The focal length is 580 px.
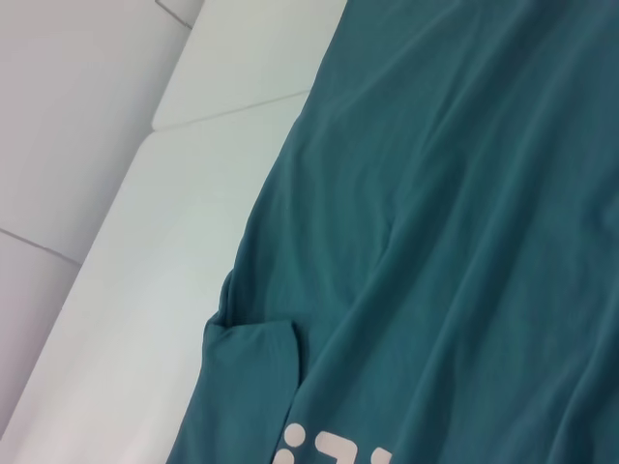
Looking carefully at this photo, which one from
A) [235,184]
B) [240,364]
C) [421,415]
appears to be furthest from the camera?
[235,184]

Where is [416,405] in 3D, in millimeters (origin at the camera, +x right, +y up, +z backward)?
(56, -94, -323)

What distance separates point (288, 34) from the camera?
0.67 meters

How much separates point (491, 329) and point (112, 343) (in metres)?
0.48

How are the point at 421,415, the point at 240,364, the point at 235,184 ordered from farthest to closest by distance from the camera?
1. the point at 235,184
2. the point at 240,364
3. the point at 421,415

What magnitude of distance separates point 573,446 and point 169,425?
359mm

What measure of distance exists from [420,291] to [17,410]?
64.5cm

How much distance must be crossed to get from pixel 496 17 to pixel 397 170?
130mm

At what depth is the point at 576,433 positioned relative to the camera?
0.870ft

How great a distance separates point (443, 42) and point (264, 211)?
8.00 inches

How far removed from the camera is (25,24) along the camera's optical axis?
0.81m

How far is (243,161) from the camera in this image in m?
0.63

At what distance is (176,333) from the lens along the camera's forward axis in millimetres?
578

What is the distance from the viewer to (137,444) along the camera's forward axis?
0.54m

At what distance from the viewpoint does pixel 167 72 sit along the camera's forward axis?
37.51 inches

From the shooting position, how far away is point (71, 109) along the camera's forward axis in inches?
34.29

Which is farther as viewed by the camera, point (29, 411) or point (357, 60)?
point (29, 411)

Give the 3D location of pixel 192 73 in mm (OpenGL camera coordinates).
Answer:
(-174, 230, -844)

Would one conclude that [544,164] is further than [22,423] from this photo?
No

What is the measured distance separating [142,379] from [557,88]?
1.487 ft

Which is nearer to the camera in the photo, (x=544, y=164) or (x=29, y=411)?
(x=544, y=164)

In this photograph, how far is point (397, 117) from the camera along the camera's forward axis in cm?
45.2

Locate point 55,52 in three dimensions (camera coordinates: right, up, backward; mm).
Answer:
(-369, 260, -844)
